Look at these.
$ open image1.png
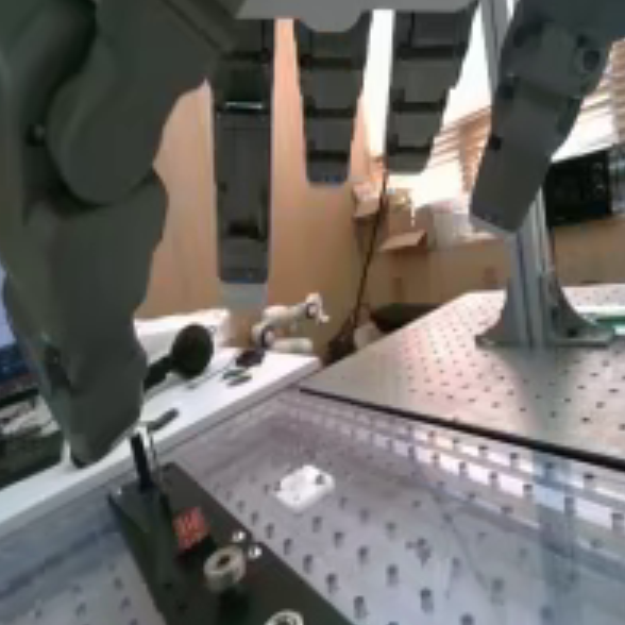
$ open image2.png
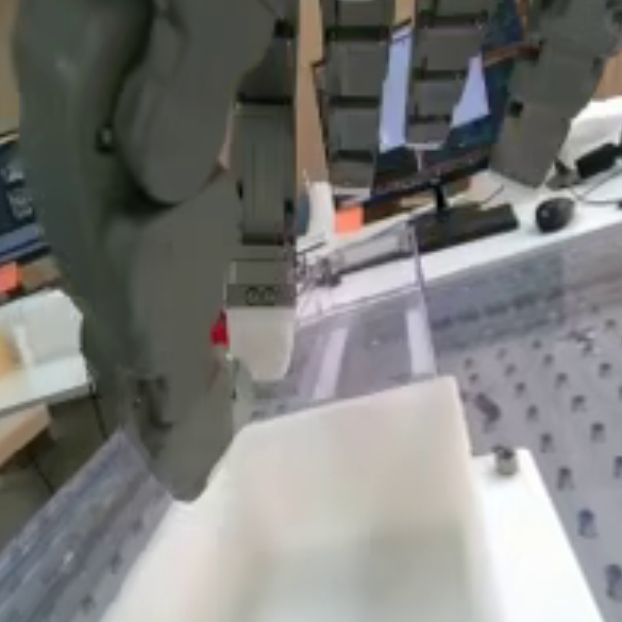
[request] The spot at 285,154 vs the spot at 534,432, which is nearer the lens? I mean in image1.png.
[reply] the spot at 534,432
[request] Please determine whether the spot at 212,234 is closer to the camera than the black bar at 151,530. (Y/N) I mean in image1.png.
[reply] N
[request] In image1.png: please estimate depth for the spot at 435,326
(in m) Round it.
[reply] 0.7 m
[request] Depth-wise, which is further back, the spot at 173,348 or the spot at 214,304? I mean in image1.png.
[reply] the spot at 214,304
